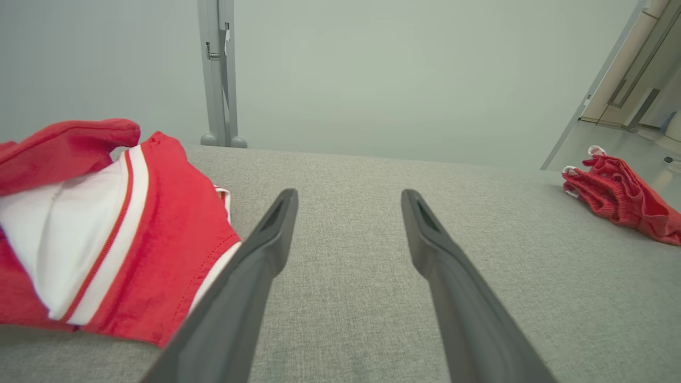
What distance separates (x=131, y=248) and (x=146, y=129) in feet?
1.829

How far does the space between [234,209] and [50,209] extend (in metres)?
0.119

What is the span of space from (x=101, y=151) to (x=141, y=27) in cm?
43.1

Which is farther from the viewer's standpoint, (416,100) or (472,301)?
(416,100)

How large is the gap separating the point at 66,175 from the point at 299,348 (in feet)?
0.603

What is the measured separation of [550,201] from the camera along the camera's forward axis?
14.21 inches

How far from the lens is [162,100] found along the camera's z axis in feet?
1.814

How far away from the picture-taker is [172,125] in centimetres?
58.5

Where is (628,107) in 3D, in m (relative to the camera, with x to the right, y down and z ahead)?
(3.172, -0.837, 2.678)

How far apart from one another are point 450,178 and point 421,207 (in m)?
0.310

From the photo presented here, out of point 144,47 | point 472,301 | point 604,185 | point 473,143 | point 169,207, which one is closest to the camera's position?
point 472,301

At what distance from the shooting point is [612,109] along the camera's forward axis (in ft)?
8.804

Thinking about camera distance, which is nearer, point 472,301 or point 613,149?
point 472,301

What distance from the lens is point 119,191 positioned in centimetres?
16.7

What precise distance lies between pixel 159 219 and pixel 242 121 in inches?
19.42

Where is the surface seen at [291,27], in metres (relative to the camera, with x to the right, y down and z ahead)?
(-0.097, -0.316, 0.524)

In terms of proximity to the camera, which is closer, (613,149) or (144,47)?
(144,47)

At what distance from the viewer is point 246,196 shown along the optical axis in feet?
0.837

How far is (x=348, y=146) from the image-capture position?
68.5 centimetres

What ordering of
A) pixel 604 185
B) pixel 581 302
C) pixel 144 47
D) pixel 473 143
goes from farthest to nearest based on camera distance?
pixel 473 143, pixel 144 47, pixel 604 185, pixel 581 302

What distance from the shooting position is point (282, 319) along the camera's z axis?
6.33 inches

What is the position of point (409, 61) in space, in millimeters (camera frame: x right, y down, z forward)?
(158, -276, 585)

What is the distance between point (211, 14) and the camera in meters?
0.489
